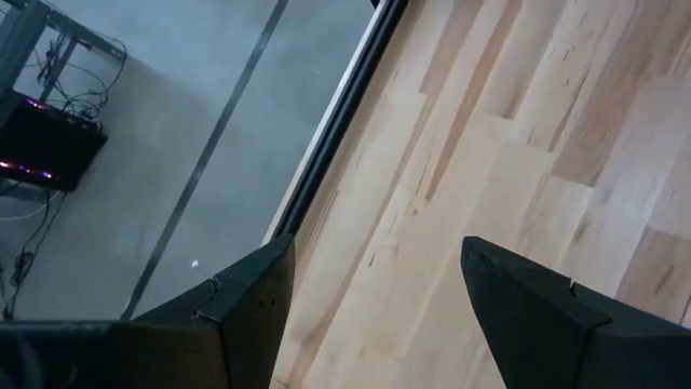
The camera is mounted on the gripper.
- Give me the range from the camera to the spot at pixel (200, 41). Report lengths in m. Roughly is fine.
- It's about 2.18 m away.
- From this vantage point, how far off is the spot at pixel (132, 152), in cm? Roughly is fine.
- Looks like 217 cm.
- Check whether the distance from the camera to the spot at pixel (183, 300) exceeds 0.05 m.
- yes
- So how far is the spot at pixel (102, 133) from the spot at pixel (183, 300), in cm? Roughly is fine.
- Roughly 283 cm in a straight line.
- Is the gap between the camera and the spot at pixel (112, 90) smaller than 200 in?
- yes
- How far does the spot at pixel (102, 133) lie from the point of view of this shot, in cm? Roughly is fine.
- That's 234 cm.
